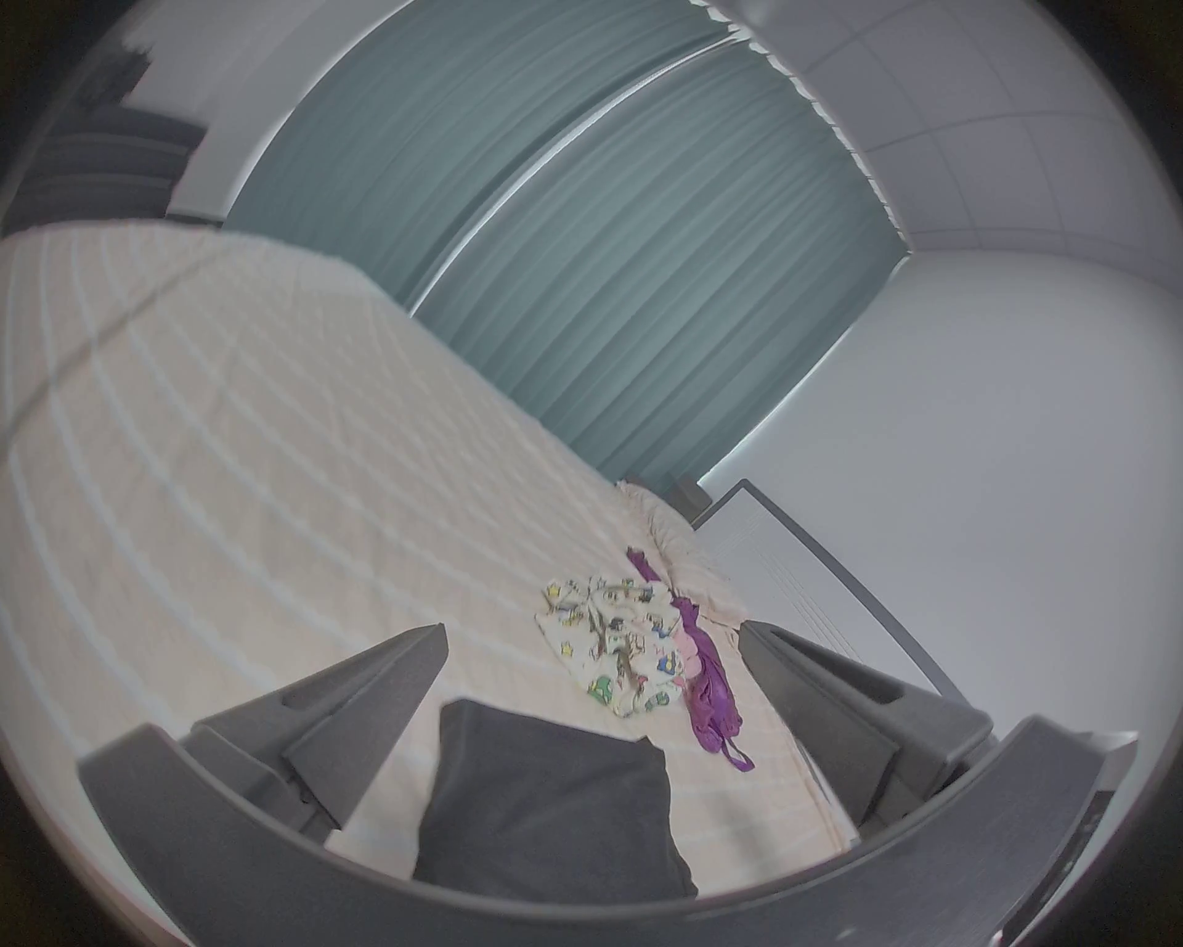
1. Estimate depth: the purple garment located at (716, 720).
Around 494 millimeters.
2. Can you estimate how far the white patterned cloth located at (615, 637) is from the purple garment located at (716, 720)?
~297 millimeters
